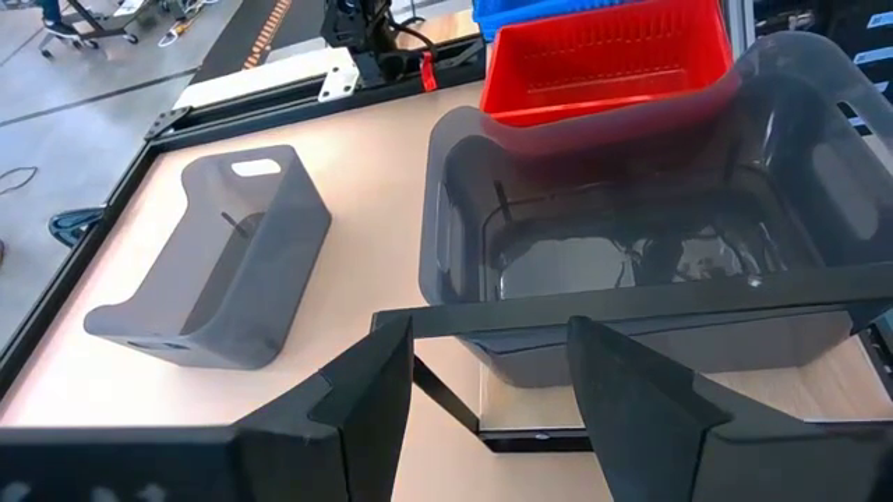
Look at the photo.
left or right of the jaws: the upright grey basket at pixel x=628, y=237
Relative to the gripper, the upright grey basket at pixel x=628, y=237 is on the right.
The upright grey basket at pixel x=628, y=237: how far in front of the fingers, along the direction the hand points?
In the pointing direction, the distance still to close between the jaws and the upright grey basket at pixel x=628, y=237 is 18.6 cm.
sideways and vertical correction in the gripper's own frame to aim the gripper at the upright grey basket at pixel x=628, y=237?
Aligning the claw with the upright grey basket at pixel x=628, y=237 in the gripper's own frame takes 10.6 cm to the right and 3.5 cm down.
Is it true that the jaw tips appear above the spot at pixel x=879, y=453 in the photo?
Yes.
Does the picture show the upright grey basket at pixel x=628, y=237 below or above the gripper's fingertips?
In the picture, the upright grey basket at pixel x=628, y=237 is above the gripper's fingertips.
